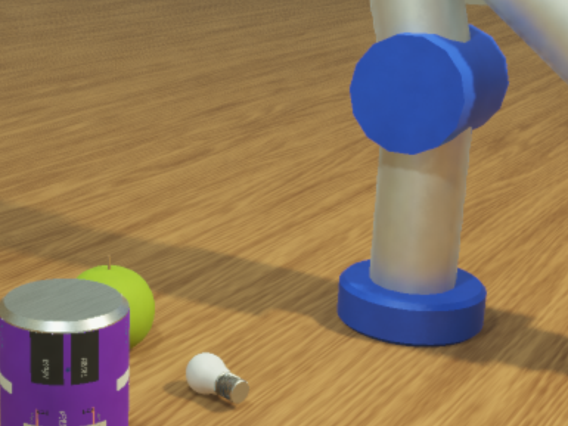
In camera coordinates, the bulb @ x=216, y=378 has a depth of 71.0 centimeters.
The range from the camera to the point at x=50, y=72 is 193.4 centimeters.
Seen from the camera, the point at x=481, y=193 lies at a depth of 126.3 centimeters.
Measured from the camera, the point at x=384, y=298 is 82.6 centimeters away.
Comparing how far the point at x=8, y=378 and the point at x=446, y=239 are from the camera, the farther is the point at x=446, y=239.
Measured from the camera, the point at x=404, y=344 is 82.7 centimeters away.
